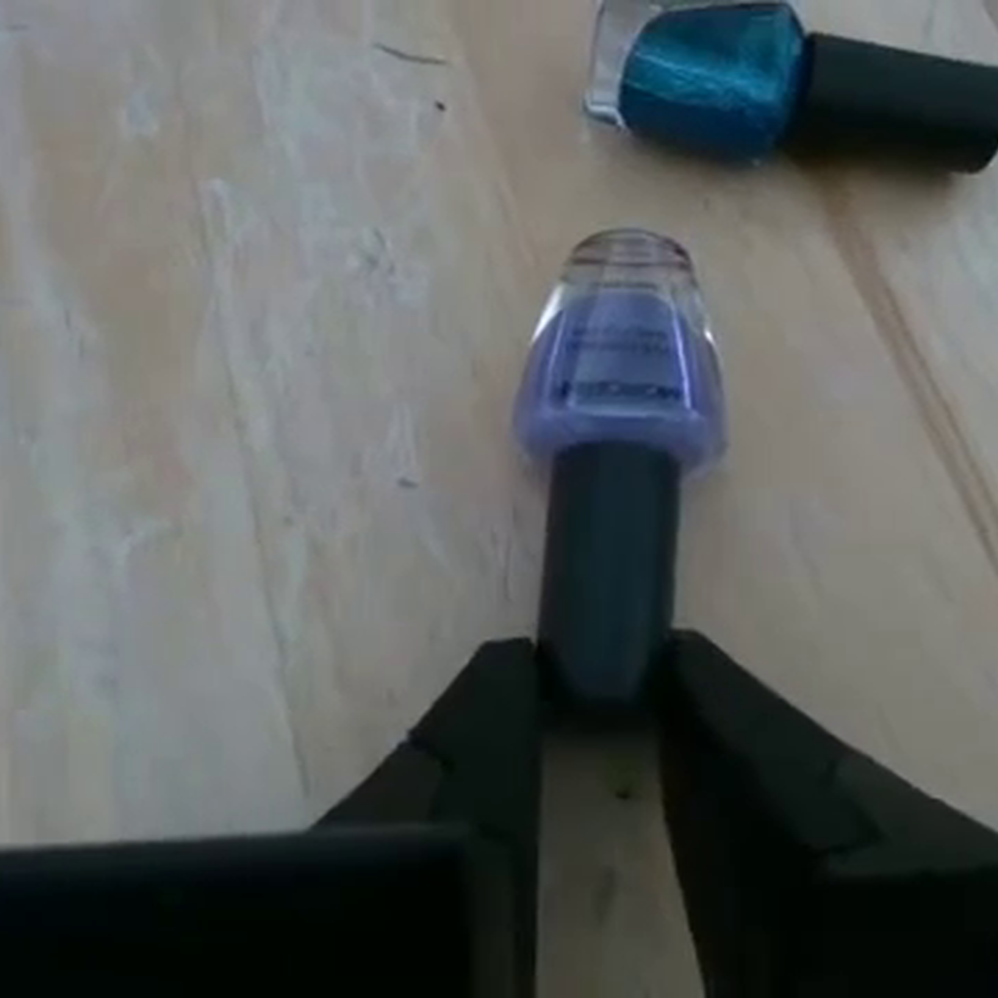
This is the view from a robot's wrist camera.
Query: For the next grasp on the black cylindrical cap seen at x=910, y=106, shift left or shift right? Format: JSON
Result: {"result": "right"}
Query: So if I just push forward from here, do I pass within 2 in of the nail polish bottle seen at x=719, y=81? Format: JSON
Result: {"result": false}
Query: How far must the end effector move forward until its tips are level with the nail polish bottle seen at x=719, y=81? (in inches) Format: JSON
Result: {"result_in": 1.6}
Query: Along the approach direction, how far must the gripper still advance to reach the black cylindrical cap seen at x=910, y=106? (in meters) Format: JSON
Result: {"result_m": 0.043}
